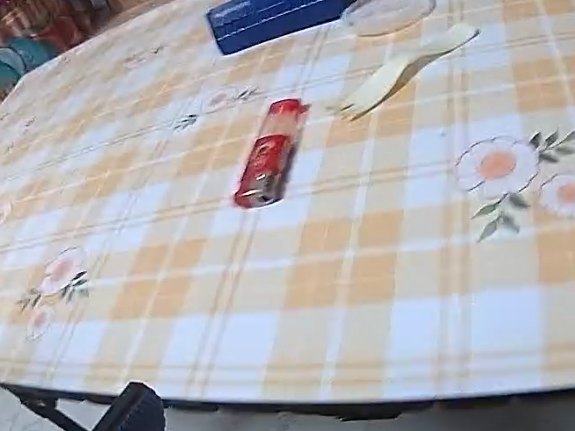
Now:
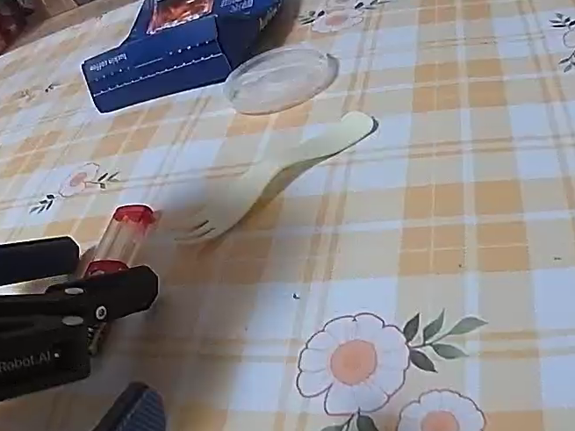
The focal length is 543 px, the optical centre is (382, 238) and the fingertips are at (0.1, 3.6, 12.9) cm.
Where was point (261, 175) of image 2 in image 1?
[393, 69]
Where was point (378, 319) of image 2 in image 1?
[510, 138]
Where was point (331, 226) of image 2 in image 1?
[459, 92]
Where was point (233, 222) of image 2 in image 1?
[378, 100]
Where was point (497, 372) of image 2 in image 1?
out of view
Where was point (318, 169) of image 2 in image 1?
[439, 61]
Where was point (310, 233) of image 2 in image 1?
[444, 98]
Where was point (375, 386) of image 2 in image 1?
[517, 176]
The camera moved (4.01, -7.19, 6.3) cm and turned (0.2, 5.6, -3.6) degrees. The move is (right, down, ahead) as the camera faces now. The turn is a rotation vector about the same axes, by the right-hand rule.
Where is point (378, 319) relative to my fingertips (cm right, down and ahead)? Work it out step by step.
In image 1: (510, 138)
Lens distortion: small
Without the rotation = (510, 138) rotated by (-0.2, -5.6, 3.6) degrees = (461, 148)
Disparity in y = 148 - 319 = -171 px
Pixels from centre = 148 - 238 = -90 px
Depth = (focal length * move down - pixels from centre * move ahead) / disparity = (543 * (-7.19) - (-90) * 6.3) / (-171) = (-3904.17 - (-567)) / (-171) = -3337.17 / (-171) = 19.5 cm
Right of the camera = (x - centre x) * depth / focal length = (378 - 382) * 19.5 / 543 = -0.1 cm
Down from the camera = (y - centre y) * depth / focal length = (319 - 238) * 19.5 / 543 = 2.9 cm
From the fingertips = (right, down, depth) - fingertips = (-0.1, 2.9, 19.5) - (0.1, 3.6, 12.9) = (-0.2, -0.7, 6.6) cm
Between the fingers? no
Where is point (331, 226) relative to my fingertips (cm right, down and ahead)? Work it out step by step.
In image 1: (459, 92)
Lens distortion: small
Without the rotation = (459, 92) rotated by (-0.2, -5.6, 3.6) degrees = (414, 99)
Disparity in y = 99 - 226 = -127 px
Pixels from centre = 99 - 238 = -139 px
Depth = (focal length * move down - pixels from centre * move ahead) / disparity = (543 * (-7.19) - (-139) * 6.3) / (-127) = (-3904.17 - (-875.7)) / (-127) = -3028.47 / (-127) = 23.8 cm
Right of the camera = (x - centre x) * depth / focal length = (331 - 382) * 23.8 / 543 = -2.2 cm
Down from the camera = (y - centre y) * depth / focal length = (226 - 238) * 23.8 / 543 = -0.5 cm
From the fingertips = (right, down, depth) - fingertips = (-2.2, -0.5, 23.8) - (0.1, 3.6, 12.9) = (-2.3, -4.1, 10.9) cm
Between the fingers? no
